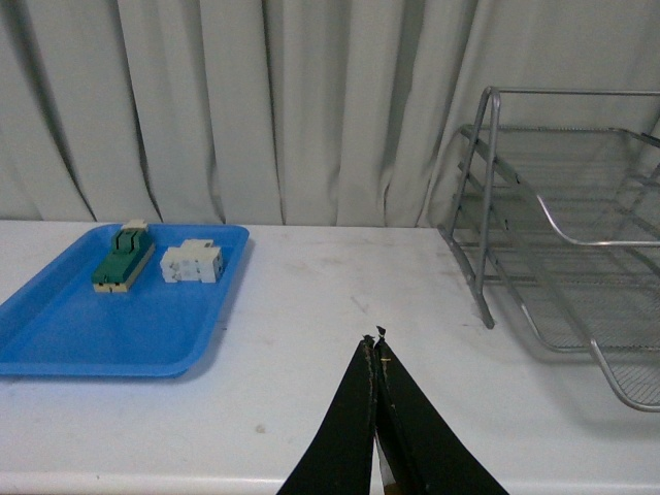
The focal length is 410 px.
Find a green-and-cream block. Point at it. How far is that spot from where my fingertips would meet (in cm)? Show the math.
Where the fingertips would meet: at (365, 340), depth ≈ 10.2 cm
Green-and-cream block: at (122, 257), depth ≈ 57.6 cm
Ahead = object depth − fingertip depth = 57.6 − 10.2 = 47.4 cm
Right of the fingertips ≈ -30.1 cm
Down from the fingertips ≈ -1.6 cm
Distance = √(ahead² + right² + down²) = √(47.4² + (-30.1)² + (-1.6)²) = 56.2 cm
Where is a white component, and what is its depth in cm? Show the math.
Pixel: (191, 261)
Edge pixels: (161, 260), (223, 260)
Span in the image = 223 − 161 = 62 px
Actual span ≈ 8.3 cm
Distance from the camera = focal length × actual span / span in the image = 410 × 8.3 / 62 = 54.9 cm
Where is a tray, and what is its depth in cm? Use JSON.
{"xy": [62, 345], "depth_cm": 47.1}
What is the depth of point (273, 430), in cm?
37.9
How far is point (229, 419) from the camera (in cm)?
38.9
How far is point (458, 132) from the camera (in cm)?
63.1
